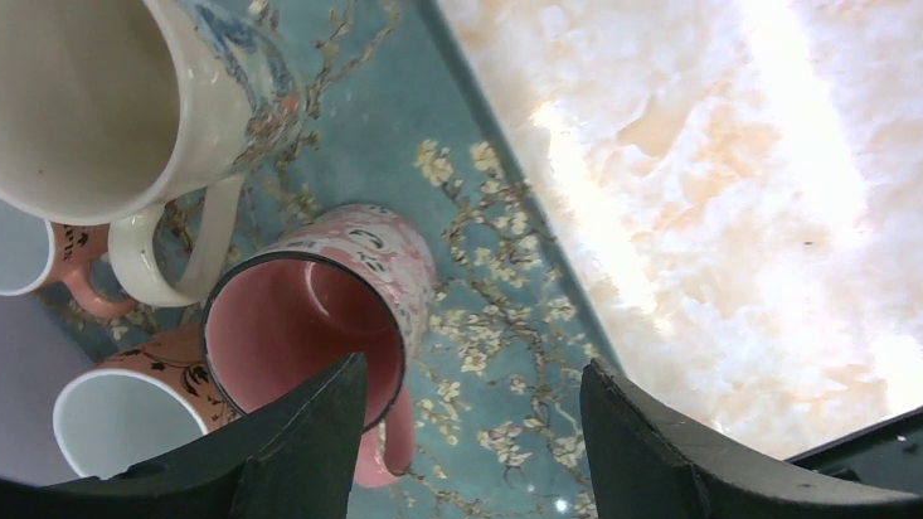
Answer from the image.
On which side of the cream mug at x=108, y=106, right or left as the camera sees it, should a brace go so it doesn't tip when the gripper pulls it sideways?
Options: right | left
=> right
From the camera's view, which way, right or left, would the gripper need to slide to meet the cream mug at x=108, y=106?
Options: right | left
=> left
